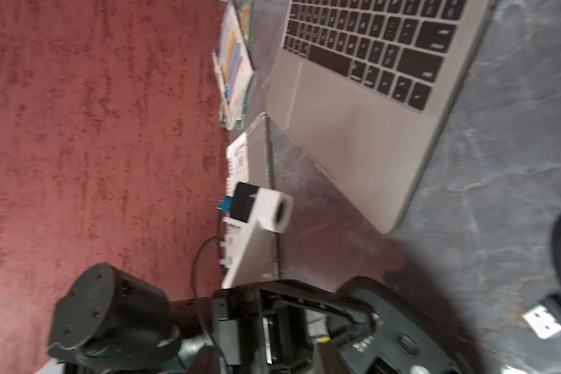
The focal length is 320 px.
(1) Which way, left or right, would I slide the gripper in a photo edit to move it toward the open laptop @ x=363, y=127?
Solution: right
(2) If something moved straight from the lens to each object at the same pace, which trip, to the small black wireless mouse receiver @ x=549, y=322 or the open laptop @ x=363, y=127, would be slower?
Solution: the open laptop
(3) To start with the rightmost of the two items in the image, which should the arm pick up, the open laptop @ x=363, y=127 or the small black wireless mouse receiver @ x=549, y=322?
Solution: the small black wireless mouse receiver
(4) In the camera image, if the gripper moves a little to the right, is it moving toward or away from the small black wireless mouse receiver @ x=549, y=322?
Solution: toward
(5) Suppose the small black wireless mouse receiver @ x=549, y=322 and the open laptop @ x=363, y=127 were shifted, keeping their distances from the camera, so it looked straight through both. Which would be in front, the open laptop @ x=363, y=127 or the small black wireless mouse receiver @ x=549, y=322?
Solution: the small black wireless mouse receiver
